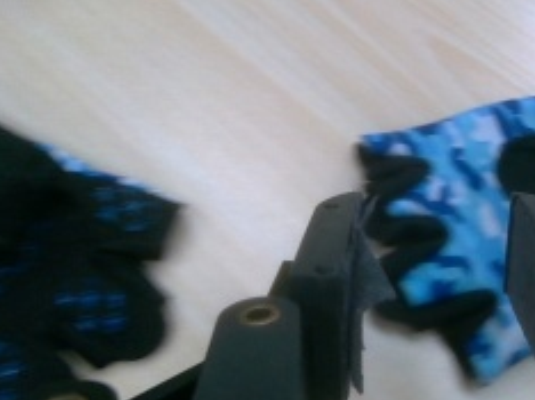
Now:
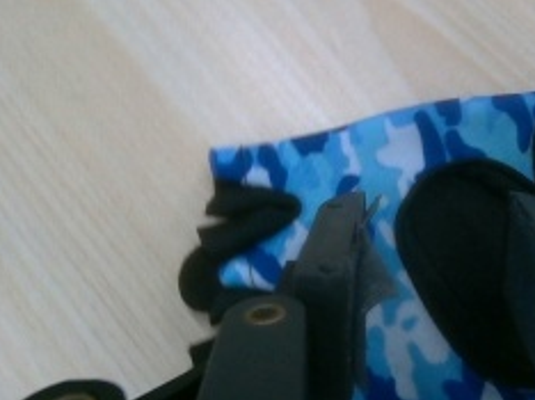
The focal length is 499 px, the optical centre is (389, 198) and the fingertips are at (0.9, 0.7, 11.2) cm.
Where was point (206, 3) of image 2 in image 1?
[325, 50]
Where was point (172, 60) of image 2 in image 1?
[308, 86]
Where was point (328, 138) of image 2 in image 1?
[437, 126]
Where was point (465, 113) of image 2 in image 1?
[523, 106]
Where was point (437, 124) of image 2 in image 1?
[507, 114]
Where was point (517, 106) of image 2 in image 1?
out of view
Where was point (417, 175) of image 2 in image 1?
[502, 144]
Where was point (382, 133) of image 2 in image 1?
[473, 121]
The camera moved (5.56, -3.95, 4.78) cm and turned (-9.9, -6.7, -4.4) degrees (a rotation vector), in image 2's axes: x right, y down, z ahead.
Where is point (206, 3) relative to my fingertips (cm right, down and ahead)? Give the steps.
In image 1: (325, 50)
Lens distortion: small
With the camera's turn undone = (325, 50) rotated by (9.9, 6.7, 4.4) degrees = (397, -51)
Disparity in x = 397 - 206 = 191 px
Pixels from centre = 397 - 389 = 8 px
Depth = (focal length * move right - pixels from centre * move ahead) / disparity = (499 * 5.56 - 8 * 4.78) / 191 = (2774.44 - 38.24) / 191 = 2736.2 / 191 = 14.3 cm
Right of the camera = (x - centre x) * depth / focal length = (206 - 389) * 14.3 / 499 = -5.2 cm
Down from the camera = (y - centre y) * depth / focal length = (3 - 198) * 14.3 / 499 = -5.6 cm
From the fingertips = (right, down, depth) - fingertips = (-5.2, -5.6, 14.3) - (0.9, 0.7, 11.2) = (-6.1, -6.3, 3.1) cm
Would closing now pinch that exact spot? no
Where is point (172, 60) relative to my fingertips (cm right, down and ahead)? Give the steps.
In image 1: (308, 86)
Lens distortion: small
With the camera's turn undone = (308, 86) rotated by (9.9, 6.7, 4.4) degrees = (377, -11)
Disparity in x = 377 - 172 = 205 px
Pixels from centre = 377 - 389 = -12 px
Depth = (focal length * move right - pixels from centre * move ahead) / disparity = (499 * 5.56 - (-12) * 4.78) / 205 = (2774.44 - (-57.36)) / 205 = 2831.8 / 205 = 13.8 cm
Right of the camera = (x - centre x) * depth / focal length = (172 - 389) * 13.8 / 499 = -6.0 cm
Down from the camera = (y - centre y) * depth / focal length = (60 - 198) * 13.8 / 499 = -3.8 cm
From the fingertips = (right, down, depth) - fingertips = (-6.0, -3.8, 13.8) - (0.9, 0.7, 11.2) = (-6.9, -4.5, 2.6) cm
Would closing now pinch that exact spot? no
